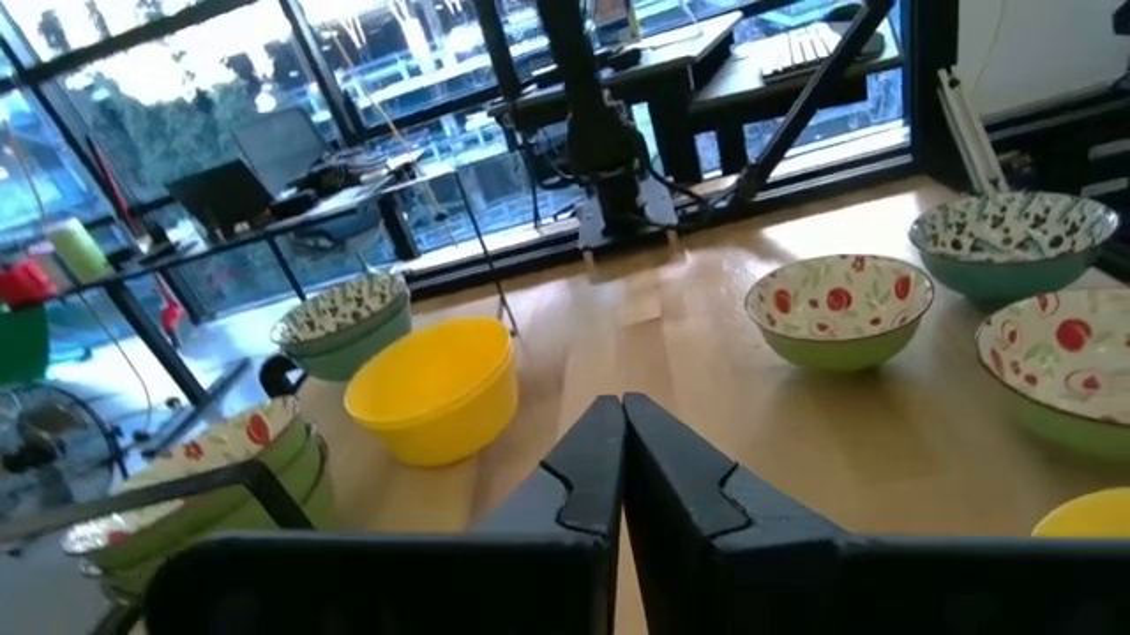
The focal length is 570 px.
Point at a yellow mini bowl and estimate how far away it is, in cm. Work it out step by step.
Position in the image: (442, 422)
Edge pixels: (359, 424), (515, 368)
Apparent size = √((515 - 359)² + (424 - 368)²) = 166 px
Actual size ≈ 10.2 cm
Depth = focal length · actual size / apparent size = 570 · 10.2 / 166 = 35.0 cm
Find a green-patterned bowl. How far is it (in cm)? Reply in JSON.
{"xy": [1053, 341], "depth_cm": 33.0}
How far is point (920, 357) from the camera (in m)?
0.40
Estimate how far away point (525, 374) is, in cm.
52.9
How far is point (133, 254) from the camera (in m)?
2.14
